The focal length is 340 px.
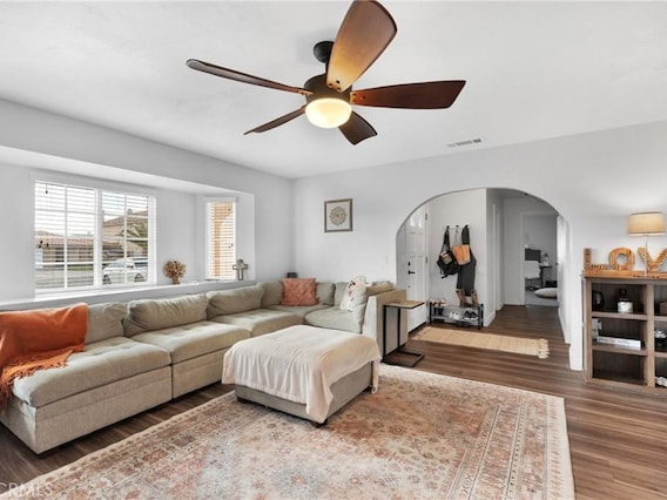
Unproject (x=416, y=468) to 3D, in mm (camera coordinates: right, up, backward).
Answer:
(509, -1352, -2087)

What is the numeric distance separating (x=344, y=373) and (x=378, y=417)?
0.44m

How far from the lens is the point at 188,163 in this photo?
4.23 metres

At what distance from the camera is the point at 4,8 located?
5.69 ft

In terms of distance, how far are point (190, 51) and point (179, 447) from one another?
2.64m

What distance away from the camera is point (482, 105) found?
2981mm

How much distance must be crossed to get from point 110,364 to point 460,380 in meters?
3.20

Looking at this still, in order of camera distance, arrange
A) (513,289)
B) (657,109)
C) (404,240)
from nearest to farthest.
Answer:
(657,109), (404,240), (513,289)

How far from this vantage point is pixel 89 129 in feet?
10.7

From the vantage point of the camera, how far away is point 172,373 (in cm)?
303

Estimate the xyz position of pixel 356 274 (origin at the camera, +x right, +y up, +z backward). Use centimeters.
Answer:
(35, -38, -524)

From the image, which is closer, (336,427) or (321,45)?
(321,45)

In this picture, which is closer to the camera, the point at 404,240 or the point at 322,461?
the point at 322,461

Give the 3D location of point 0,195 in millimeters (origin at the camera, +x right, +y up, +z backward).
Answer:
(-3222, 527, -3213)

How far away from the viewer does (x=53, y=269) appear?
11.9 ft

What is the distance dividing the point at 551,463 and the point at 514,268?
6.59 meters

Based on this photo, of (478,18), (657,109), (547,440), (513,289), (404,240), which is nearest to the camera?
(478,18)

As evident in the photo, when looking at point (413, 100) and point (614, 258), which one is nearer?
point (413, 100)

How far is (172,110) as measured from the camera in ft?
9.87

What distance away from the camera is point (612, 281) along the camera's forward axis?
131 inches

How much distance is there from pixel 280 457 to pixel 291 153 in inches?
133

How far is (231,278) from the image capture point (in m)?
5.27

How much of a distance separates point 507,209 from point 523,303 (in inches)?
88.7
